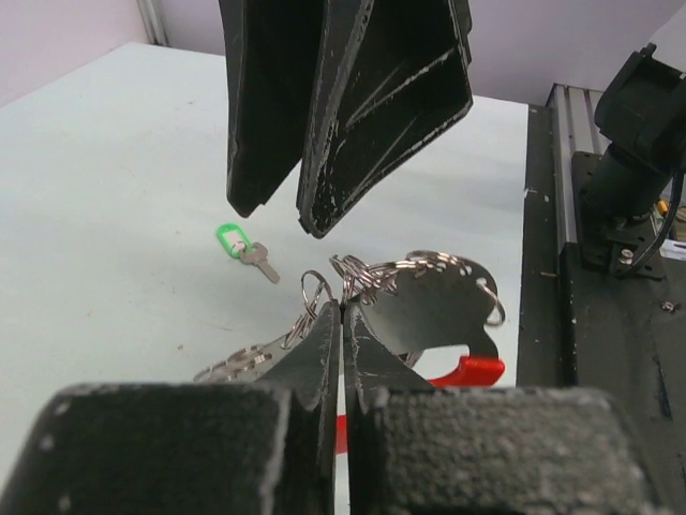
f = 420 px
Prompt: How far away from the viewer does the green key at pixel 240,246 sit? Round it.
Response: approximately 39 cm

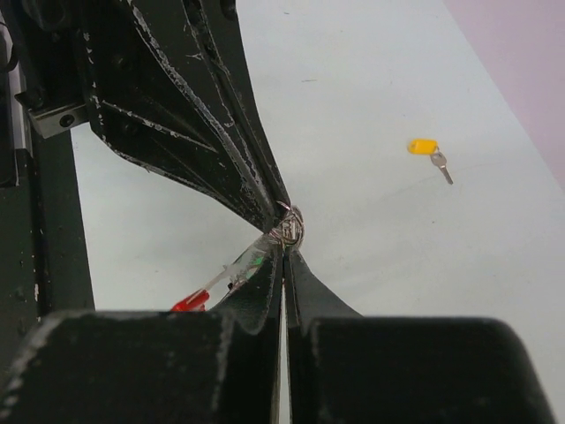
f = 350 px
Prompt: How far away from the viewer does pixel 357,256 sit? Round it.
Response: approximately 41 cm

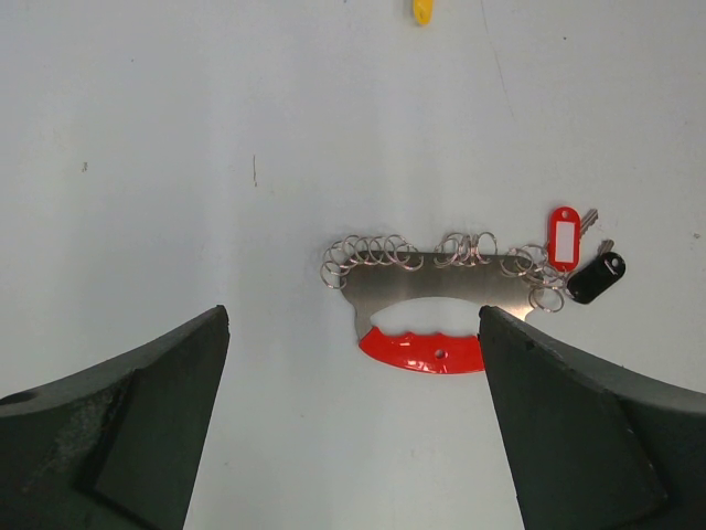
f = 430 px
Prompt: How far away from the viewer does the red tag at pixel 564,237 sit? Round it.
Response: approximately 32 cm

